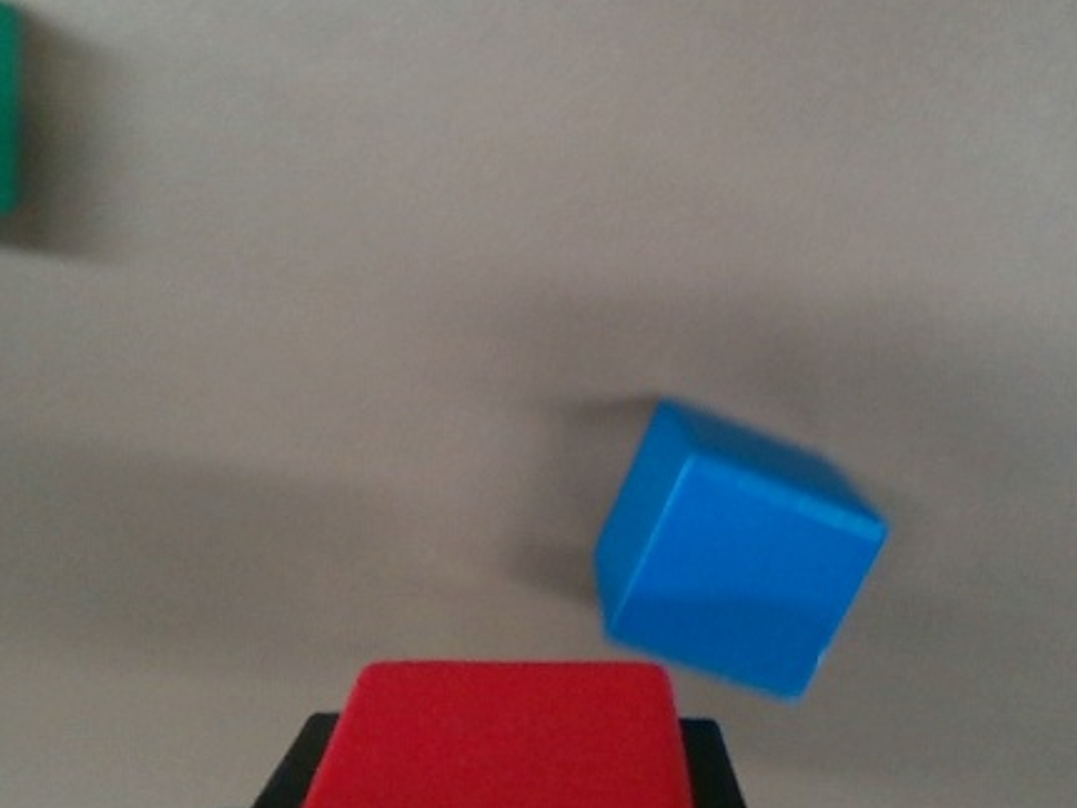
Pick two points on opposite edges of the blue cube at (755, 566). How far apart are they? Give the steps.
Real size ≈ 6.3 cm
Endpoints: (615, 504), (847, 607)
Apparent size = √((847 − 615)² + (607 − 504)²) = 254 px
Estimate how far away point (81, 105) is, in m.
0.231
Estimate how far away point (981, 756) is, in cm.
28.9
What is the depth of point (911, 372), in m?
0.256
